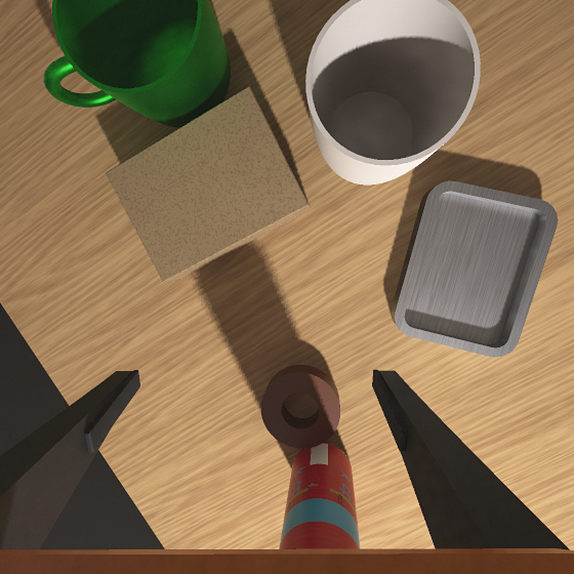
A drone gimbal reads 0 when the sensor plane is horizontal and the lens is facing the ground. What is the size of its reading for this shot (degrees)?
9°.
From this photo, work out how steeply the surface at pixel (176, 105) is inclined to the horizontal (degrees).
87°.
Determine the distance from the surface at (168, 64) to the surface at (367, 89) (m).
0.16 m.
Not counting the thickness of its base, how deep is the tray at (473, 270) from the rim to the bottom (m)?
0.01 m.
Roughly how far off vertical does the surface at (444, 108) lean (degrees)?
2°.
